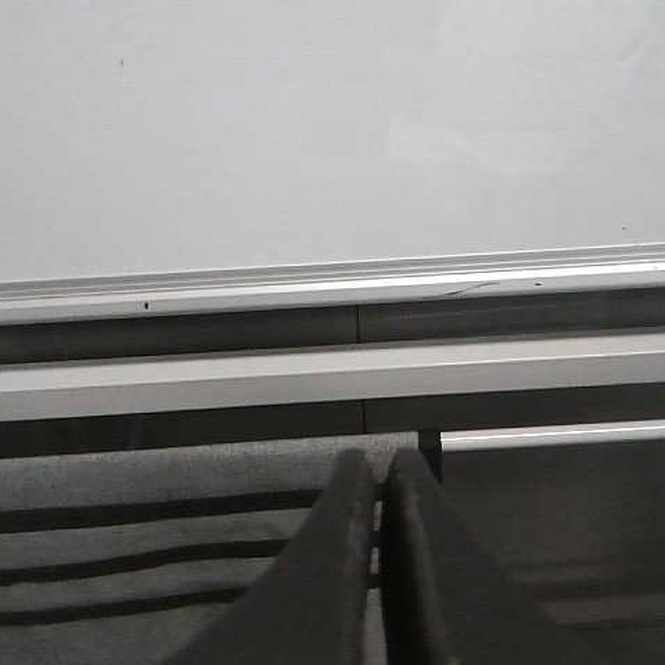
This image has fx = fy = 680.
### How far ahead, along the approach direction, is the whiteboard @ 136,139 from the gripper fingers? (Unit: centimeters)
Approximately 16.0 cm

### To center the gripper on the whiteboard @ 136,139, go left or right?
Left

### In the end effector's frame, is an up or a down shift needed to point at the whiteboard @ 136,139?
Up

